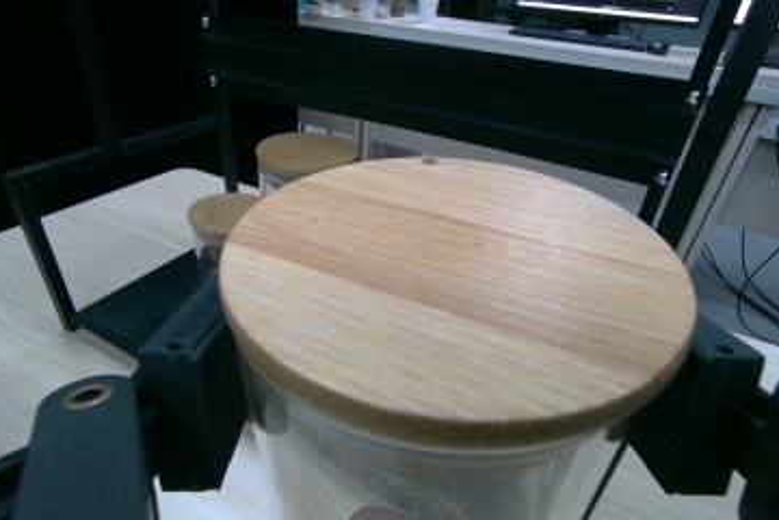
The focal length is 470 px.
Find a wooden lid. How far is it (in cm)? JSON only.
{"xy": [459, 304], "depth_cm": 6.3}
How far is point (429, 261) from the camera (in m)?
0.070
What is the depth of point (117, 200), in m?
0.591
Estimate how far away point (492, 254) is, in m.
0.072
